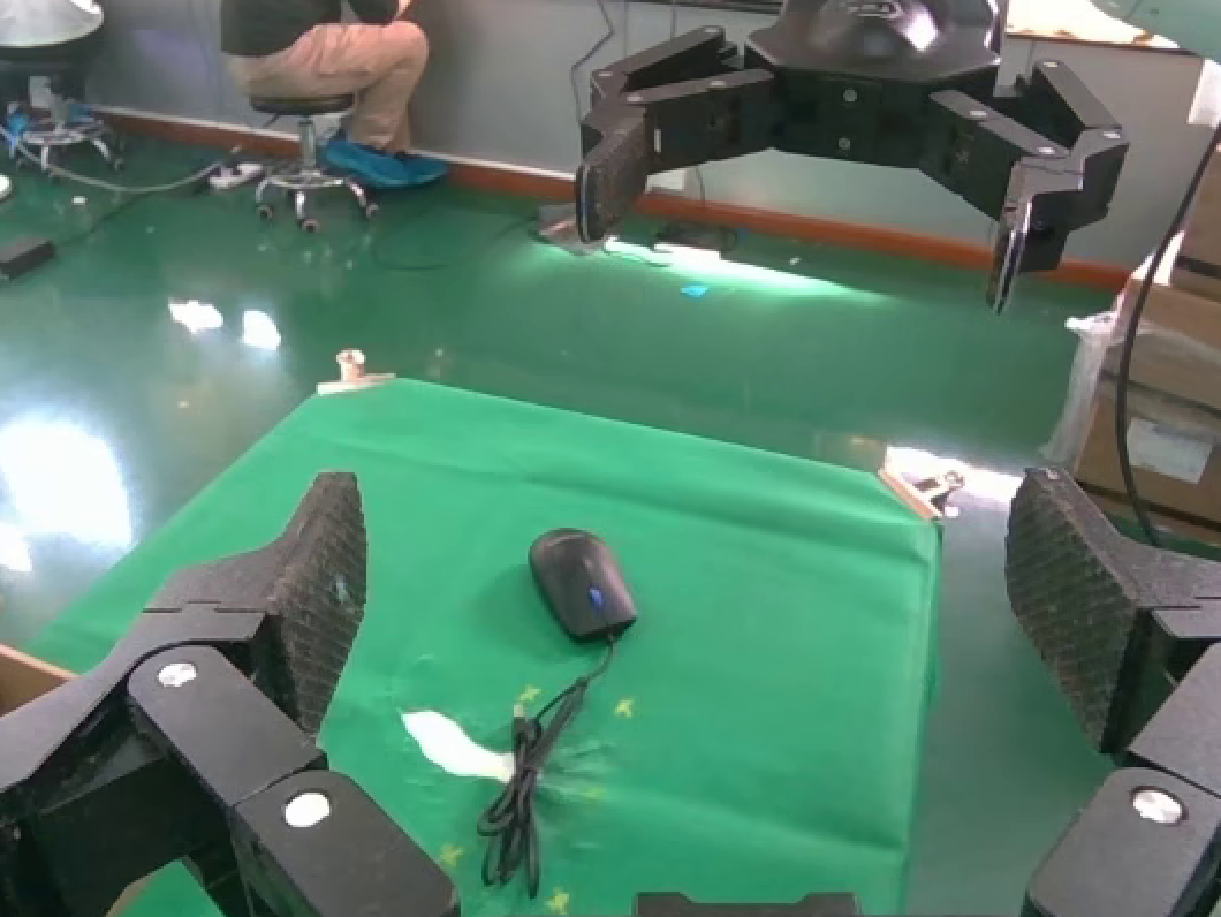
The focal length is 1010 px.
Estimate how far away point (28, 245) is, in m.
2.55
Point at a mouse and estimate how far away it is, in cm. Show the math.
Position in the image: (581, 581)
Edges: (545, 602), (619, 565)
Apparent size = √((619 − 545)² + (602 − 565)²) = 83 px
True size ≈ 5.9 cm
Distance = focal length × true size / apparent size = 1010 × 5.9 / 83 = 71.8 cm
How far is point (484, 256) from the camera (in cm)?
265.4
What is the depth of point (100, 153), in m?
3.22
